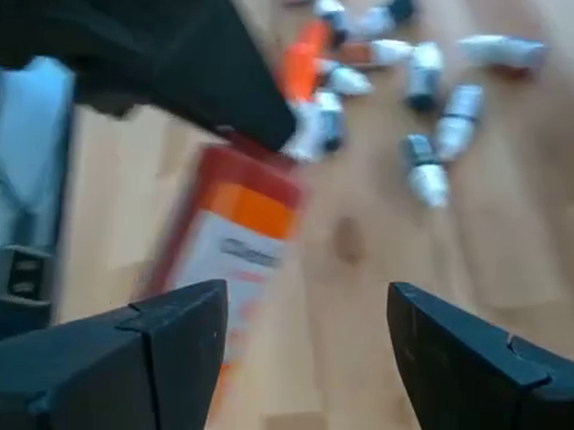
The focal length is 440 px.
The estimated depth of pixel (447, 82) from the camera is 29.9 cm.
Of pixel (300, 281) and pixel (476, 293), the more remote from the camera is pixel (300, 281).
In camera coordinates, pixel (156, 50) has a depth of 10.6 cm.
The distance from the camera to pixel (159, 53) comes out to 10.6 cm.
The distance of pixel (476, 293) from pixel (159, 53) is about 21.2 cm.
